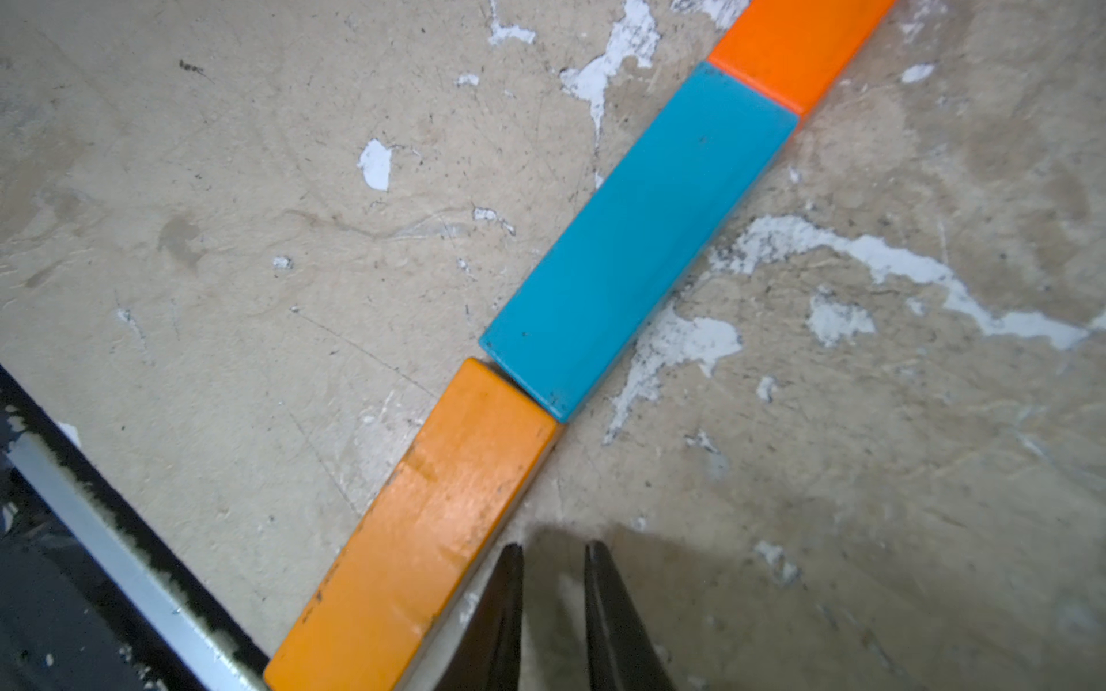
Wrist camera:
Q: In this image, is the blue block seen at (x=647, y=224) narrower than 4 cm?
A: yes
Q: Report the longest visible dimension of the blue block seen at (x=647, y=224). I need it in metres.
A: 0.090 m
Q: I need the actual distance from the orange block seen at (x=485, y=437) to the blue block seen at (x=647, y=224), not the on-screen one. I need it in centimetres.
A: 6.2 cm
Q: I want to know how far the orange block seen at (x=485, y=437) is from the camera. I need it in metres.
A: 0.094 m
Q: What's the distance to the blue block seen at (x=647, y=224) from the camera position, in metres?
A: 0.095 m
